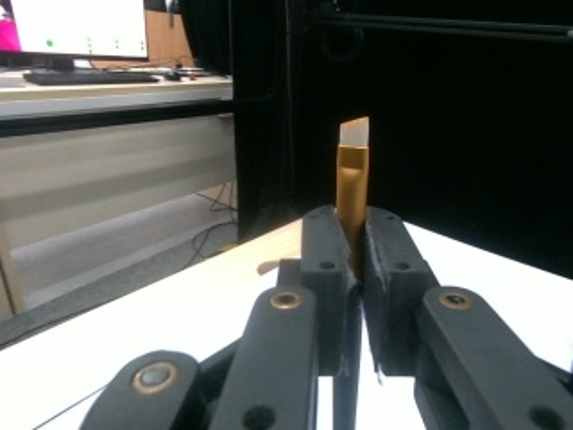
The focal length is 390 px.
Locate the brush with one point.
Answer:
(350, 169)

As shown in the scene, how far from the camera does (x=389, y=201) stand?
147.8 centimetres

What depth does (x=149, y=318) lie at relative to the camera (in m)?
0.44

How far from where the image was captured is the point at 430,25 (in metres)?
1.17

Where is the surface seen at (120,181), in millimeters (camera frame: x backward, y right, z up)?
(-1592, -658, 132)

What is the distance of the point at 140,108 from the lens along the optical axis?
1.11 meters

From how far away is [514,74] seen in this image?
105.5 cm

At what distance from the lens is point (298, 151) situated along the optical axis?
1.62 m

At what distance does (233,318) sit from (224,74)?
184.1 centimetres

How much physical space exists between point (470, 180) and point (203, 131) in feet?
3.88

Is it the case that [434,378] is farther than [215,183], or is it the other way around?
[215,183]

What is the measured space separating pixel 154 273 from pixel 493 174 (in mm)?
1418

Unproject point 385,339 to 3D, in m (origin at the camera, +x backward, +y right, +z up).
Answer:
(-0.079, 0.021, -0.026)

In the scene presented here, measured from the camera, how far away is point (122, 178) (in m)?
1.60

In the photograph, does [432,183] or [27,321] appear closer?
[432,183]

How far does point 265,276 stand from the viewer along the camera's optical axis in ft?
1.63

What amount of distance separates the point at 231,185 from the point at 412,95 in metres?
1.20

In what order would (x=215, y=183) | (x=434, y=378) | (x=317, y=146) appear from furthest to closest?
(x=215, y=183), (x=317, y=146), (x=434, y=378)
